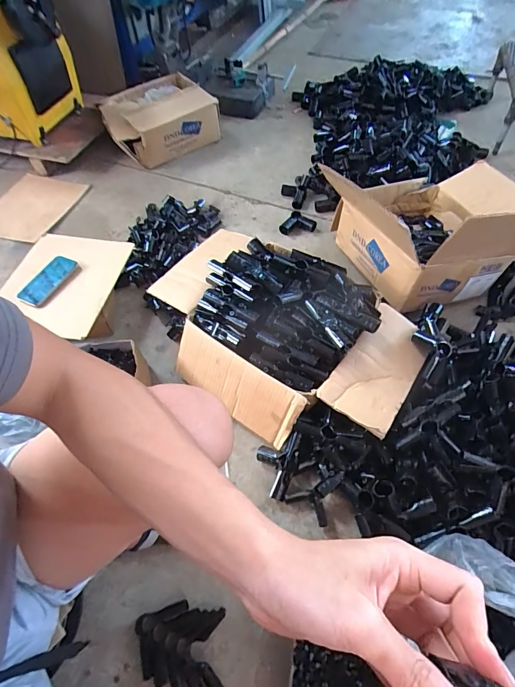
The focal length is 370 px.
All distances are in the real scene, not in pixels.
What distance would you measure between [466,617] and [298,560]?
9.3cm

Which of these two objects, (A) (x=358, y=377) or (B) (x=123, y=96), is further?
(B) (x=123, y=96)

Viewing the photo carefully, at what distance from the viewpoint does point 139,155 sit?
129.4cm

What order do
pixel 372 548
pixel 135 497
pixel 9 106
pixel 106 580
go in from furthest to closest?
pixel 9 106 → pixel 106 580 → pixel 135 497 → pixel 372 548

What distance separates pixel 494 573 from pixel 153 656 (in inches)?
20.77

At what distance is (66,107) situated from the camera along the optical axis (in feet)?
4.45

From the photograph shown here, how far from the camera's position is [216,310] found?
2.533 feet

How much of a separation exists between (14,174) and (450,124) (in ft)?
5.57

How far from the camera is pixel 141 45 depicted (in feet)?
5.61

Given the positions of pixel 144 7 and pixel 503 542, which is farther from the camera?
pixel 144 7

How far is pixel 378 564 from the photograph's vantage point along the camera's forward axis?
22.4 cm

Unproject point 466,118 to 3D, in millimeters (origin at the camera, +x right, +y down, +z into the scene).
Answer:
(878, -943, 1571)

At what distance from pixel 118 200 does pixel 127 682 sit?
123.8 cm

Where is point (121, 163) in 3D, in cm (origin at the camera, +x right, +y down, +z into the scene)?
(-50.7, -67.0, 139.8)

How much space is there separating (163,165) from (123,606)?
1279 mm

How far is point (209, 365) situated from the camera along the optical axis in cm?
77.8

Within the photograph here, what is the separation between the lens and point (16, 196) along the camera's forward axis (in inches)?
50.25

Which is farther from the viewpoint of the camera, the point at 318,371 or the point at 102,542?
the point at 318,371

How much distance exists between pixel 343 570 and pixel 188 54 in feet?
6.43

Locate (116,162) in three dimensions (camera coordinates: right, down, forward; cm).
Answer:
(-53.4, -68.5, 142.0)

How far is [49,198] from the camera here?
1314mm

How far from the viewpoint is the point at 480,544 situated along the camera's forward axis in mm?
555

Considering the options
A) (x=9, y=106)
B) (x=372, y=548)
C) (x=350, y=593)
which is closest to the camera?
(x=350, y=593)
